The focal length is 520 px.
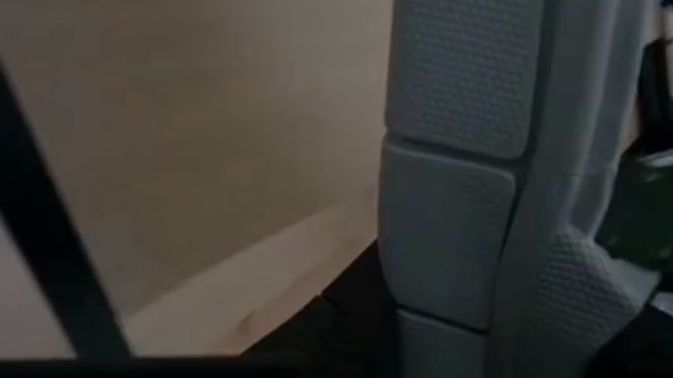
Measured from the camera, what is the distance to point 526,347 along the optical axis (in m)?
0.07

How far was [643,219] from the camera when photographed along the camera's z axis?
263 millimetres

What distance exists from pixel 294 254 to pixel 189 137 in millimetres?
211

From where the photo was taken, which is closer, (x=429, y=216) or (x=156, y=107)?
(x=429, y=216)

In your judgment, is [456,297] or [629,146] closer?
[456,297]

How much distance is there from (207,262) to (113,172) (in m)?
0.04

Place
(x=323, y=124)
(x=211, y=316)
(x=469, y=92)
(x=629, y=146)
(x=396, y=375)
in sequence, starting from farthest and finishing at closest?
(x=629, y=146), (x=211, y=316), (x=323, y=124), (x=396, y=375), (x=469, y=92)

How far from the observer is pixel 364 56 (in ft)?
0.71

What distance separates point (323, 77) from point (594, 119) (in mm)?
156

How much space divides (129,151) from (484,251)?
0.432ft

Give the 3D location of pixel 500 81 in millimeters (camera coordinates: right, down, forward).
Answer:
(20, -13, 59)

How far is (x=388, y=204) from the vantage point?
0.233ft

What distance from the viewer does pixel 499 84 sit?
59mm

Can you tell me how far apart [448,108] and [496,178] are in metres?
0.01

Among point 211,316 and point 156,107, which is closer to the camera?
point 156,107

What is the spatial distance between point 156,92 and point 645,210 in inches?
9.79

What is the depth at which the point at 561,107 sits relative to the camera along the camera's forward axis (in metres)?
0.06

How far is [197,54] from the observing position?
0.18 m

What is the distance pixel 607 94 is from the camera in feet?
0.19

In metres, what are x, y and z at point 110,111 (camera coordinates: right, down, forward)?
(-0.067, -0.023, 0.164)

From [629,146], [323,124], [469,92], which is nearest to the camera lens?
[469,92]

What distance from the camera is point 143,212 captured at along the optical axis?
17.3cm

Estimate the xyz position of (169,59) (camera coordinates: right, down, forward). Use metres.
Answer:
(-0.053, -0.042, 0.172)
